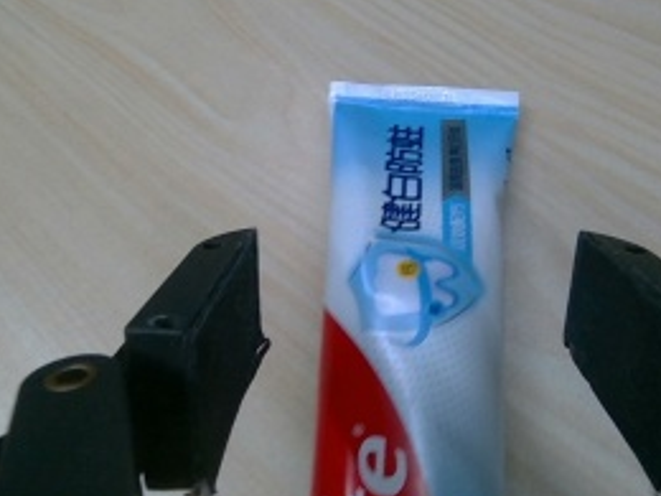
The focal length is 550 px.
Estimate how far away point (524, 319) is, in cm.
15.1
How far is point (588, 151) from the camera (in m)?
0.172
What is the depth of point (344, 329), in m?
0.125
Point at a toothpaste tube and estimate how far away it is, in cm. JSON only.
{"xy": [408, 474], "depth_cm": 10.8}
